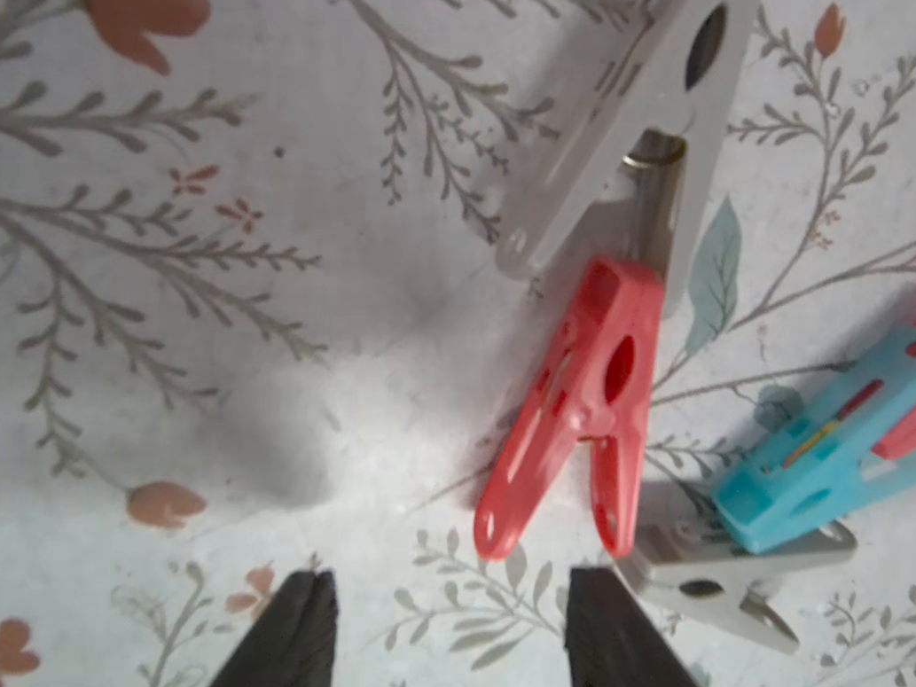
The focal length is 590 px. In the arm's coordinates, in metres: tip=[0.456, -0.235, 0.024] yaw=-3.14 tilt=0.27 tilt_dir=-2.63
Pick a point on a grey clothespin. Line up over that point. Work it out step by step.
Grey clothespin: at (642, 106)
Where the gripper would land: (438, 496)
Offset right in the image ≈ 0.026 m
Offset up in the image ≈ 0.071 m
Image right, in the arm's axes = (cos(yaw), sin(yaw)) = (cos(-3.14), sin(-3.14)) = (-1.000, -0.002)
Image up, in the arm's axes = (-sin(yaw), cos(yaw)) = (0.002, -1.000)
Move = offset right * image right + offset up * image up = 0.026 * (-1.000, -0.002) + 0.071 * (0.002, -1.000) = (-0.026, -0.071) m
Target = tip + move = (0.456, -0.235) + (-0.026, -0.071) = (0.430, -0.306) m
Length of the move = sqrt((-0.026)^2 + (-0.071)^2) = 0.076 m
Lined up before the move (within 0.02 m)? 0.076 >= 0.02, so no
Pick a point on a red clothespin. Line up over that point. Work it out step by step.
Red clothespin: at (576, 419)
Where the gripper would land: (438, 496)
Offset right in the image ≈ 0.021 m
Offset up in the image ≈ 0.023 m
Image right, in the arm's axes = (cos(yaw), sin(yaw)) = (cos(-3.14), sin(-3.14)) = (-1.000, -0.002)
Image up, in the arm's axes = (-sin(yaw), cos(yaw)) = (0.002, -1.000)
Move = offset right * image right + offset up * image up = 0.021 * (-1.000, -0.002) + 0.023 * (0.002, -1.000) = (-0.021, -0.023) m
Target = tip + move = (0.456, -0.235) + (-0.021, -0.023) = (0.435, -0.258) m
Length of the move = sqrt((-0.021)^2 + (-0.023)^2) = 0.031 m
Lined up before the move (within 0.02 m)? 0.031 >= 0.02, so no
